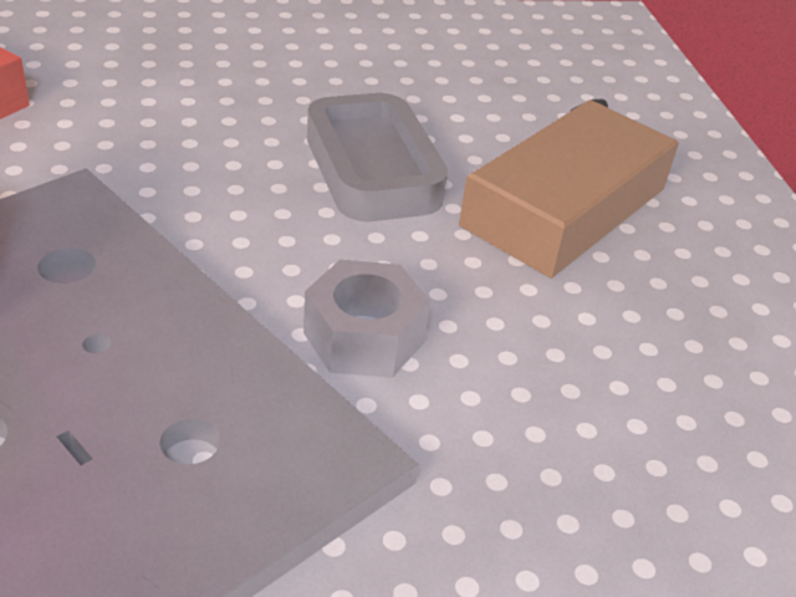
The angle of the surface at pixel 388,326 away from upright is 90 degrees.
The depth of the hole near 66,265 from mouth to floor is 0.6 centimetres.
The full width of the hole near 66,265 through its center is 2.0 centimetres.
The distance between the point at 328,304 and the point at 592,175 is 13.2 centimetres.
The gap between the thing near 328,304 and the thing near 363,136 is 5.1 centimetres.
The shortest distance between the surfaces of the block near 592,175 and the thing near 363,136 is 1.4 centimetres.
